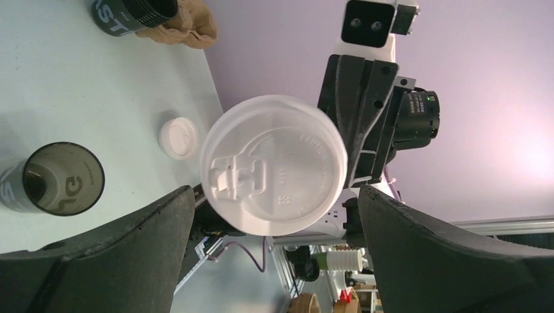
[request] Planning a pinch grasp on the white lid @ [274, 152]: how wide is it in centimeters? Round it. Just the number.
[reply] 8
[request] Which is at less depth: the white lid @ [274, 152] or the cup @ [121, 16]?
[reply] white lid
